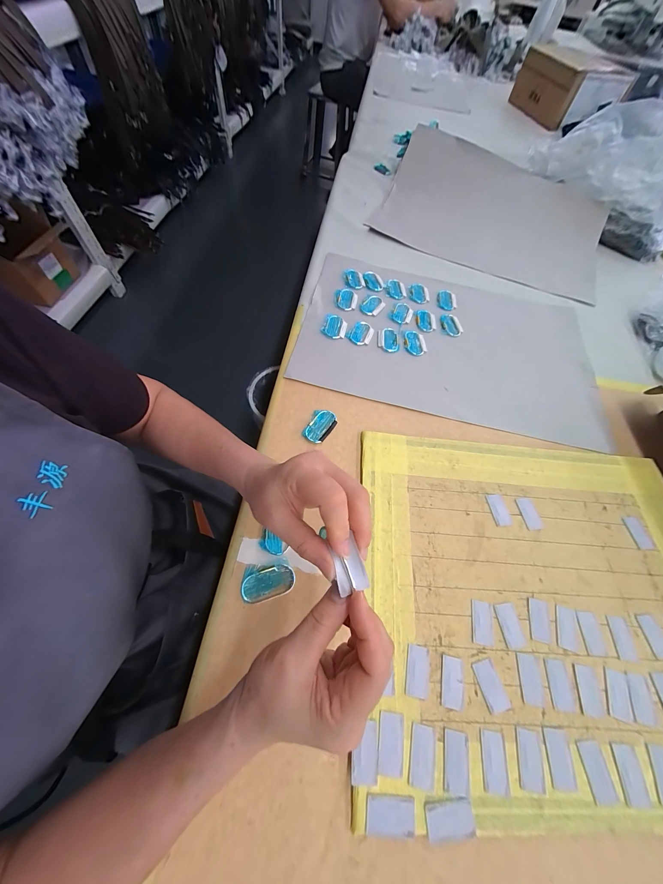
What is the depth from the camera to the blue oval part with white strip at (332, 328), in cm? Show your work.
Edges: (323, 322), (345, 331)
Physical size across the line of sight ≈ 4.5 cm
Size in the image = √((345 − 323)² + (331 − 322)²) = 24 px
Focal length ≈ 280 px
Distance from the camera = focal length × physical size / size in the image = 280 × 4.5 / 24 = 52.5 cm
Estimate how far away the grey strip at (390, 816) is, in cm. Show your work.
Edges: (366, 815), (415, 815)
Physical size across the line of sight ≈ 4.2 cm
Size in the image = 415 − 366 = 49 px
Distance from the camera = focal length × physical size / size in the image = 280 × 4.2 / 49 = 24.0 cm
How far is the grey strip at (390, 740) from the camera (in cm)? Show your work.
Edges: (392, 712), (389, 777)
Physical size across the line of sight ≈ 6.0 cm
Size in the image = √((392 − 389)² + (777 − 712)²) = 65 px
Distance from the camera = focal length × physical size / size in the image = 280 × 6.0 / 65 = 25.8 cm
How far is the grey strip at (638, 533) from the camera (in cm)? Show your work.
Edges: (629, 516), (648, 550)
Physical size across the line of sight ≈ 5.1 cm
Size in the image = √((648 − 629)² + (550 − 516)²) = 39 px
Distance from the camera = focal length × physical size / size in the image = 280 × 5.1 / 39 = 36.6 cm
